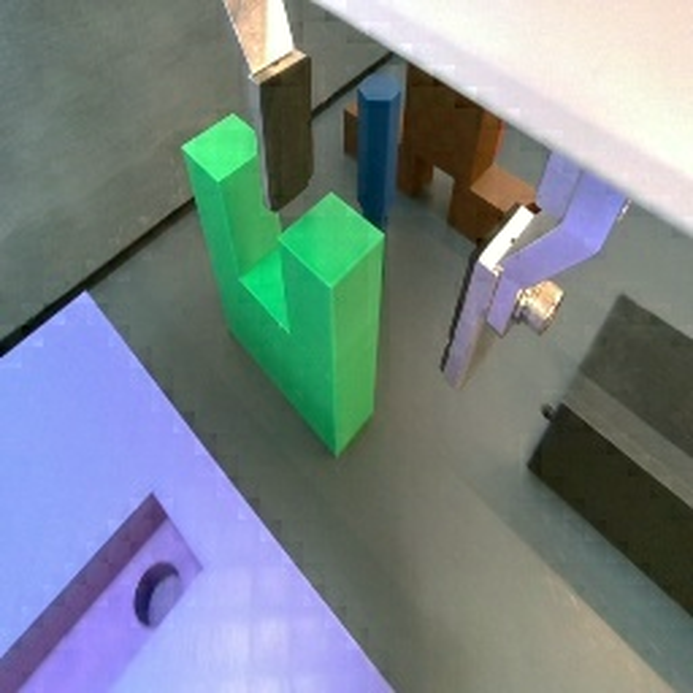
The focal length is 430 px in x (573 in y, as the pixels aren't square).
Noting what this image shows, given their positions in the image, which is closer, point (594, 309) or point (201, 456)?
point (201, 456)

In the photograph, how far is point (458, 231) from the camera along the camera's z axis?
31.4 centimetres

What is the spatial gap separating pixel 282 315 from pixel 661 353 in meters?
0.20

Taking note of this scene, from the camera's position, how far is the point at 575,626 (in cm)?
19.0

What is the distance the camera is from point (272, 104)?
0.488ft

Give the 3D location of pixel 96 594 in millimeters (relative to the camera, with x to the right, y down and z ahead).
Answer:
(-95, 72, 165)

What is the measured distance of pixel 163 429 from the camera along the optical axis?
18.0 centimetres

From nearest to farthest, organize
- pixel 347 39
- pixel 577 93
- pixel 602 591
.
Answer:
pixel 577 93 → pixel 602 591 → pixel 347 39

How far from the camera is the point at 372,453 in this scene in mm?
232

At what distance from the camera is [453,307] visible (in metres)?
0.28

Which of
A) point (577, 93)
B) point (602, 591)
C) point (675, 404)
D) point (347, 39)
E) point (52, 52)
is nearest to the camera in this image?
point (577, 93)

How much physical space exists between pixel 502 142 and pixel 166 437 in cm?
32.9

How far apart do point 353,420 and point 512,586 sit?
0.316 feet

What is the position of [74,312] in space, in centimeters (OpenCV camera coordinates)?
(-13.3, -1.4, 21.1)

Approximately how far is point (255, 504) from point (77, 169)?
0.699 feet

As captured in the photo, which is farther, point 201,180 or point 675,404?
point 675,404

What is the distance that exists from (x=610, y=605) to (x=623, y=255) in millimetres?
191

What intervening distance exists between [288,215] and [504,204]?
15.6 centimetres

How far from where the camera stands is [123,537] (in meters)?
0.16

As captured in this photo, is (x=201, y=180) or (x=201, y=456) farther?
(x=201, y=180)

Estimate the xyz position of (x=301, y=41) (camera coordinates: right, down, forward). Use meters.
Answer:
(-0.032, -0.202, 0.369)

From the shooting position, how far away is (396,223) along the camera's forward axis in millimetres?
320

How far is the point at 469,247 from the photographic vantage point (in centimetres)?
30.6
